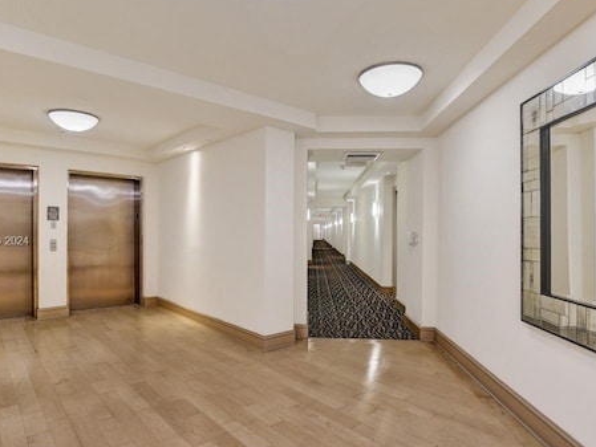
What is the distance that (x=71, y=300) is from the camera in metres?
6.03

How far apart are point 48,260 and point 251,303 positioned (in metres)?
3.65

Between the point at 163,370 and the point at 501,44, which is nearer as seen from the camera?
the point at 501,44

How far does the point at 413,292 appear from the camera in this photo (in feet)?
17.2

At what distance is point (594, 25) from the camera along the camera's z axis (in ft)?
7.29

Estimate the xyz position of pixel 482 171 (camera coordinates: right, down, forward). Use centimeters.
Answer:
(178, -49, 355)

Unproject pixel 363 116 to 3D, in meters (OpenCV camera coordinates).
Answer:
(0.81, -1.33, 4.60)

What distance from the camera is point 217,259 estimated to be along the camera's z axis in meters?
5.24

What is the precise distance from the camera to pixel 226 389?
320 cm

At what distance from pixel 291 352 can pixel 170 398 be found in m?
1.65

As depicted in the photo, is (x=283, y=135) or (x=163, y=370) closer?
(x=163, y=370)

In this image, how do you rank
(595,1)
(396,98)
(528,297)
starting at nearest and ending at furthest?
(595,1) → (528,297) → (396,98)

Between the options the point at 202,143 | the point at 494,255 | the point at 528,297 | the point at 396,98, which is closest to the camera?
the point at 528,297

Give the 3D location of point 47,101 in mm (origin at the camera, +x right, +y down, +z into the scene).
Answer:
(-2883, -1386, 4107)

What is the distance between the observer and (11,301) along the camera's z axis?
5.50 metres

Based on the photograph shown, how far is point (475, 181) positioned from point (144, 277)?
19.2ft

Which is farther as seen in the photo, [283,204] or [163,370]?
[283,204]

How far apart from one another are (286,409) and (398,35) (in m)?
3.08

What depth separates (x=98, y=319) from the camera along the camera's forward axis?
5.69 m

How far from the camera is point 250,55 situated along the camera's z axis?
3097 millimetres

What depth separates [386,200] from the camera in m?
8.78

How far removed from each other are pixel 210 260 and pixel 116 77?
2.94 metres

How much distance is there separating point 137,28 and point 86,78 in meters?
0.77
